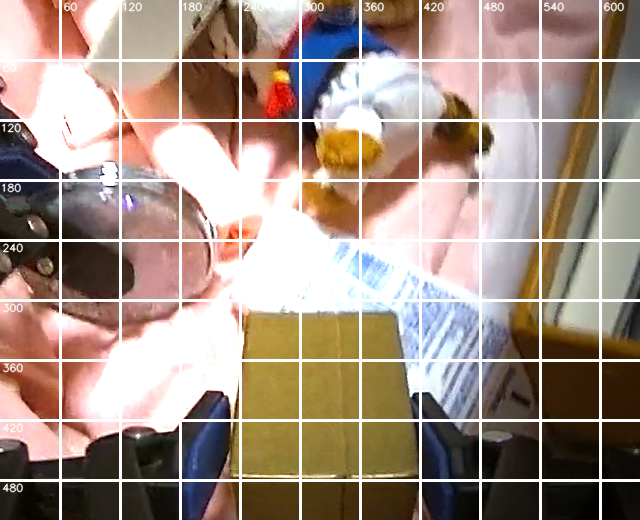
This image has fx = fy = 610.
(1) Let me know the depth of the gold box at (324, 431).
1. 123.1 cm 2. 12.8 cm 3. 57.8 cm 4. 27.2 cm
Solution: 2
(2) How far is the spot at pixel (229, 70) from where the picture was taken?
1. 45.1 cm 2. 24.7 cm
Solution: 2
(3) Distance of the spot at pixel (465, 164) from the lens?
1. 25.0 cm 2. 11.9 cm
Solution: 1
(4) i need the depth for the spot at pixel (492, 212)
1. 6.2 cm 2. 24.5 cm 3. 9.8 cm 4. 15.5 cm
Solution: 2
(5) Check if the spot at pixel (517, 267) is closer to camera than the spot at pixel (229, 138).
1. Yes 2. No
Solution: 1
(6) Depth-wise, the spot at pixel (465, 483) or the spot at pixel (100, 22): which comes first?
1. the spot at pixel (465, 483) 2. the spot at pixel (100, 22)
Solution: 1
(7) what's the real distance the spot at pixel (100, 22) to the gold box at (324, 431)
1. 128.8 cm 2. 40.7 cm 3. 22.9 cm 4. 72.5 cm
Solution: 3
